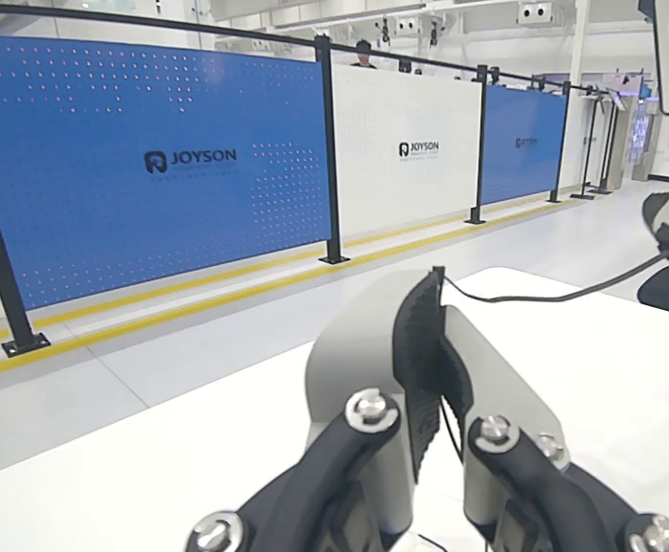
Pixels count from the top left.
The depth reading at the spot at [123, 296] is 2.17 metres.
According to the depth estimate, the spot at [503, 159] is 3.59 metres from the camera.
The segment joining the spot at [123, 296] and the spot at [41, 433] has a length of 0.87 metres.
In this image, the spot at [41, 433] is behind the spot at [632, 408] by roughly 1.00 metres.
